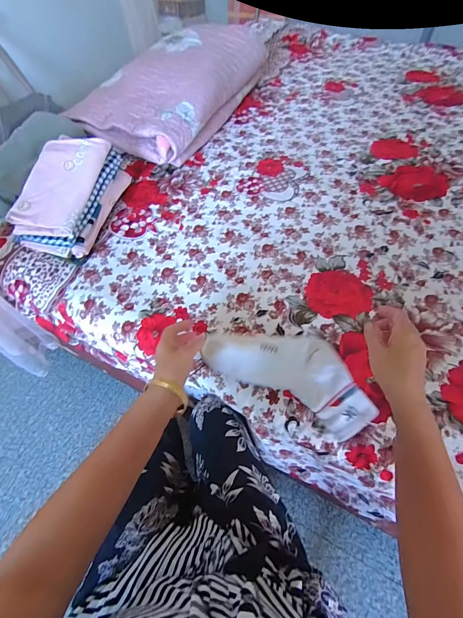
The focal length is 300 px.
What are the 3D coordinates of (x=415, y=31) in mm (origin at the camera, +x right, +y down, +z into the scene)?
(1018, -1530, 1653)

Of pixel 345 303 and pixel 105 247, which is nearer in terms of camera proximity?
pixel 345 303

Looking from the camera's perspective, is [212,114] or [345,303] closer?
[345,303]

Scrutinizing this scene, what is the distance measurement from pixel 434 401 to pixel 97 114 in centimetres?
105.2

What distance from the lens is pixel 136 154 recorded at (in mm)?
863

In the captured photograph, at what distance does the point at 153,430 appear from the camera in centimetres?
35.9

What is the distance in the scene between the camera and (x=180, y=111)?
82.0 cm

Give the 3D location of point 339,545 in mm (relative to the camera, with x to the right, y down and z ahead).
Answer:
(274, 598, 759)

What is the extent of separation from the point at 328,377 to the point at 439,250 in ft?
1.442

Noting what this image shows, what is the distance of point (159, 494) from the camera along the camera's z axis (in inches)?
19.11

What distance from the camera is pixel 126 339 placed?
560 millimetres

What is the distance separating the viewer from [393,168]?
0.831m

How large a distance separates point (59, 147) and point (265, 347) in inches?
25.67

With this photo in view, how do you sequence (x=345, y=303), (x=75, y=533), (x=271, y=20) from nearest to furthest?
(x=75, y=533), (x=345, y=303), (x=271, y=20)

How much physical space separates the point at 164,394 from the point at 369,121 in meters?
1.090

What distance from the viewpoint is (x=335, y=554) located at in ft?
2.460

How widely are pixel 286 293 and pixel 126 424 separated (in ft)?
1.248

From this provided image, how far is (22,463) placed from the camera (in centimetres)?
88.5

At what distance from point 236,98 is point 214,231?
615 mm

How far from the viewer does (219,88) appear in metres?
0.919

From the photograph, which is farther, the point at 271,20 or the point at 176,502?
the point at 271,20

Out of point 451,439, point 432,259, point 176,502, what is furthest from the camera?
point 432,259

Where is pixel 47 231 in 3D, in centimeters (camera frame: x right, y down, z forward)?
(-37.9, -16.0, 61.9)
